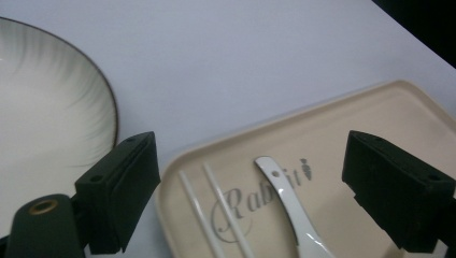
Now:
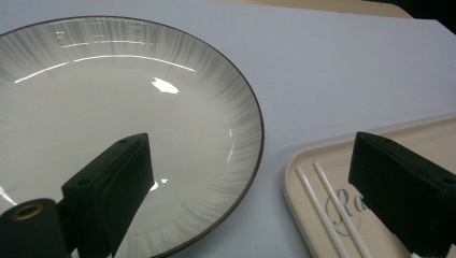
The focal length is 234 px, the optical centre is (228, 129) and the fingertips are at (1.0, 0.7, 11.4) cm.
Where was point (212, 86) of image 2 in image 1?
[72, 89]
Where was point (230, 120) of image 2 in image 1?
[89, 130]
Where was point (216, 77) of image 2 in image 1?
[76, 79]
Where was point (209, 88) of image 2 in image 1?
[68, 92]
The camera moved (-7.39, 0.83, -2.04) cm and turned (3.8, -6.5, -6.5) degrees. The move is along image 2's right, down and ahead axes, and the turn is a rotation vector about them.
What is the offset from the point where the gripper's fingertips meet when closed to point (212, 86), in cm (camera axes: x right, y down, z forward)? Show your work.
Same point in image 1: (72, 89)
Lens distortion: small
With the camera's turn undone = (72, 89) rotated by (-3.8, 6.5, 6.5) degrees = (113, 92)
Shift in x = 113 − 212 = -99 px
Pixels from centre = 113 − 228 = -115 px
Depth = (focal length × move right − pixels from centre × move ahead) / shift = (234 × (-7.39) − (-115) × (-2.04)) / (-99) = (-1729.26 − 234.6) / (-99) = -1963.86 / (-99) = 19.8 cm
Right of the camera = (x − centre x) × depth / focal length = (212 − 228) × 19.8 / 234 = -1.4 cm
Down from the camera = (y − centre y) × depth / focal length = (86 − 129) × 19.8 / 234 = -3.6 cm
From the fingertips = (right, down, depth) − fingertips = (-1.4, -3.6, 19.8) − (1.0, 0.7, 11.4) = (-2.4, -4.3, 8.4) cm
Would closing now pinch that exact spot? no
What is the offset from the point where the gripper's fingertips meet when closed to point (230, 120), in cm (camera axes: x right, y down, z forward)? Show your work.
Same point in image 1: (89, 130)
Lens distortion: small
With the camera's turn undone = (89, 130) rotated by (-3.8, 6.5, 6.5) degrees = (123, 132)
Shift in x = 123 − 230 = -107 px
Pixels from centre = 123 − 228 = -105 px
Depth = (focal length × move right − pixels from centre × move ahead) / shift = (234 × (-7.39) − (-105) × (-2.04)) / (-107) = (-1729.26 − 214.2) / (-107) = -1943.46 / (-107) = 18.2 cm
Right of the camera = (x − centre x) × depth / focal length = (230 − 228) × 18.2 / 234 = 0.2 cm
Down from the camera = (y − centre y) × depth / focal length = (120 − 129) × 18.2 / 234 = -0.7 cm
From the fingertips = (right, down, depth) − fingertips = (0.2, -0.7, 18.2) − (1.0, 0.7, 11.4) = (-0.8, -1.4, 6.8) cm
Would closing now pinch that exact spot? no
